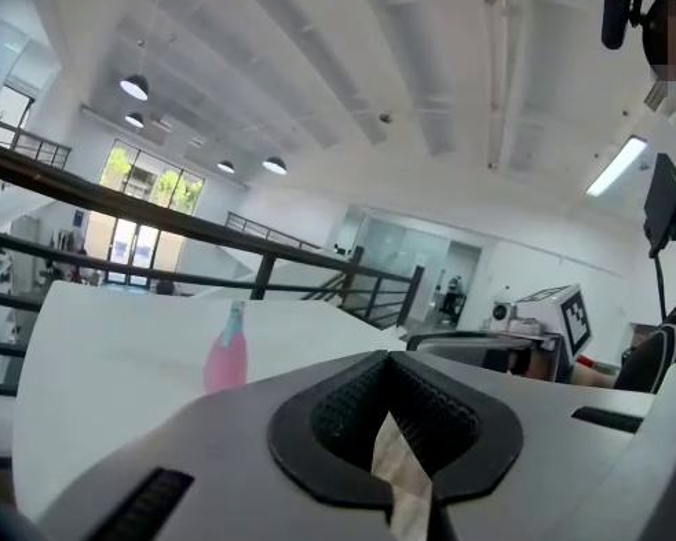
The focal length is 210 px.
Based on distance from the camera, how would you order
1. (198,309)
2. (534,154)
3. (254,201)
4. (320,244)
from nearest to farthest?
1. (198,309)
2. (534,154)
3. (320,244)
4. (254,201)

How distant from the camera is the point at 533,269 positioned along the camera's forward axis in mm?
2649

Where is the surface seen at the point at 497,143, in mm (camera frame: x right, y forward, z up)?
(2517, 2365, 2065)

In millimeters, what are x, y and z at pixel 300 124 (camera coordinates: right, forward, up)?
(-1024, 4367, 3450)

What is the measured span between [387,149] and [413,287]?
10.903 feet

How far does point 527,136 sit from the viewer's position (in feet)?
6.50

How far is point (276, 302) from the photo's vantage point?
114.3cm

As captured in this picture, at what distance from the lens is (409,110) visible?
280.0cm

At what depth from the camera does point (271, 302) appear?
1126mm

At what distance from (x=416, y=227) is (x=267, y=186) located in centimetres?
484.7

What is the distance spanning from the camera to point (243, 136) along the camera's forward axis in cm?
558.7

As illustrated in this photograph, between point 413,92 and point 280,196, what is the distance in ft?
15.08

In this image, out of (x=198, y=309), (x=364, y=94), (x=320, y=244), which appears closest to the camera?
(x=198, y=309)

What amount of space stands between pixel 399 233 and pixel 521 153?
3.92 meters

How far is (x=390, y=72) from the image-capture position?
2.19 m

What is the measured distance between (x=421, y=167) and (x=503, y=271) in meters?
2.77

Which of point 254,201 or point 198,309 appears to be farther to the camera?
point 254,201

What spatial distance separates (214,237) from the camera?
845 mm

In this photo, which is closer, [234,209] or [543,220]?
[543,220]

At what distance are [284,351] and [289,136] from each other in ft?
20.42

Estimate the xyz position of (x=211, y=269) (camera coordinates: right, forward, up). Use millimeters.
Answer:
(-3962, 6268, -9)

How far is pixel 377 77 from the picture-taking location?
254.1cm
